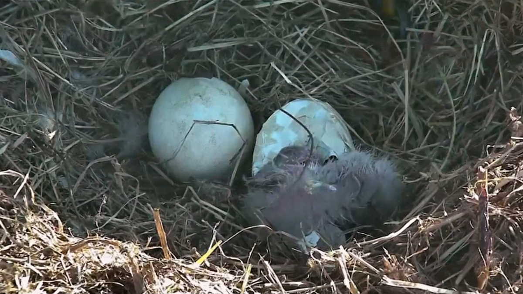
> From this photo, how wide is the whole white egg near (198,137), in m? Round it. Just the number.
0.06
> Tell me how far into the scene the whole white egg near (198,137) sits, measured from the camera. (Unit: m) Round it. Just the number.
0.51
